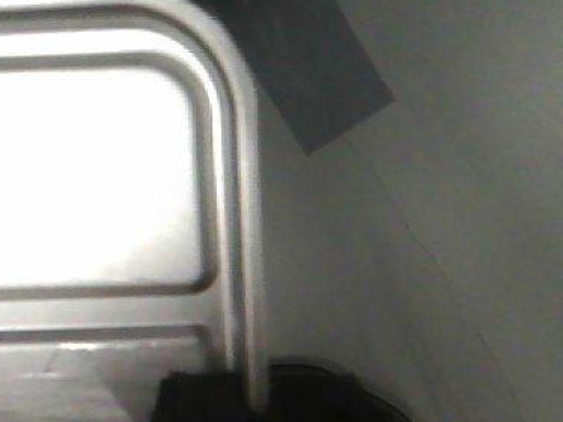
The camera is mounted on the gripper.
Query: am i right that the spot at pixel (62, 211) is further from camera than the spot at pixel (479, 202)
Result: No
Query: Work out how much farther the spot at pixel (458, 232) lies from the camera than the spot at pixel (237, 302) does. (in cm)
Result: 89.3
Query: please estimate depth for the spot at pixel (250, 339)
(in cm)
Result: 11.4
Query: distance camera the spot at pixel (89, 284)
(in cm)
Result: 11.8
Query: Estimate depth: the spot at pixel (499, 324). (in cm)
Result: 97.4
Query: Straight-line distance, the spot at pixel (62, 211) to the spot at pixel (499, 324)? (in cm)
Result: 92.5
